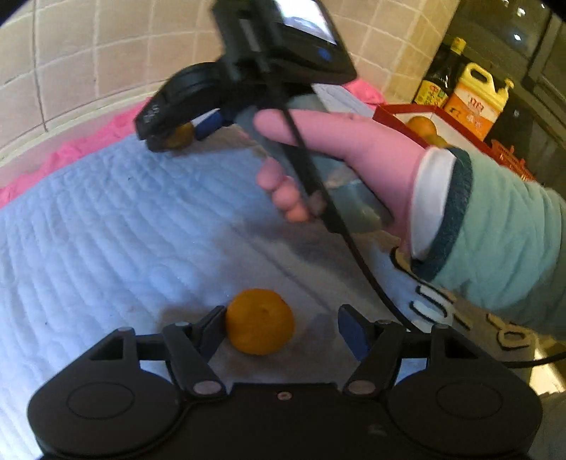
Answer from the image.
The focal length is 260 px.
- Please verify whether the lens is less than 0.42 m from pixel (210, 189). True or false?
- true
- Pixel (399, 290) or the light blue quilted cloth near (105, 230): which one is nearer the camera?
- The light blue quilted cloth near (105, 230) is nearer the lens.
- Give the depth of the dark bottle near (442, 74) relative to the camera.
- Maybe 49.8 cm.
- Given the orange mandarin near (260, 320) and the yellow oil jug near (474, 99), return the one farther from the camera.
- The more distant is the yellow oil jug.
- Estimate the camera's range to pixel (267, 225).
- Roughly 21.6 cm.
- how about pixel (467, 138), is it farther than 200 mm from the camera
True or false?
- true
